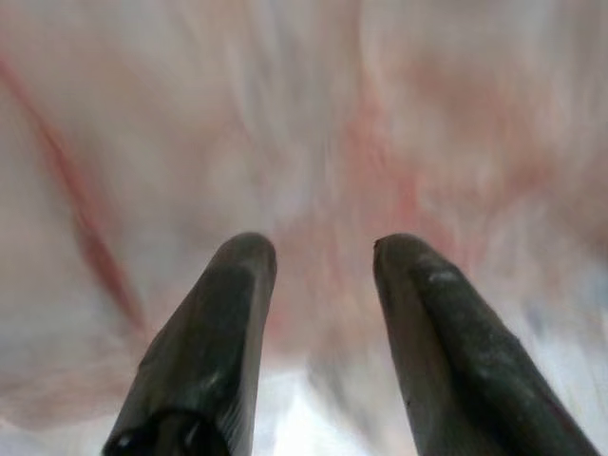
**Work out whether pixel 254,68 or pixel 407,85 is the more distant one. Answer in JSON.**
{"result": "pixel 407,85"}

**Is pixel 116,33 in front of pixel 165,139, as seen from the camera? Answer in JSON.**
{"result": true}

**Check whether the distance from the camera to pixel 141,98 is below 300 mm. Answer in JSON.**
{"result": true}

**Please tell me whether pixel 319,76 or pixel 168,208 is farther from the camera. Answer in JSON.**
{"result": "pixel 168,208"}

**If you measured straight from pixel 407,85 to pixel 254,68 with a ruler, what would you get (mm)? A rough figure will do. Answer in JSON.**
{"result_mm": 84}

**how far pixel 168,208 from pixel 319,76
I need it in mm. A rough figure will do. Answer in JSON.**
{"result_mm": 116}

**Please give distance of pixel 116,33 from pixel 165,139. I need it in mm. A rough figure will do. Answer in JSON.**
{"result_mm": 54}

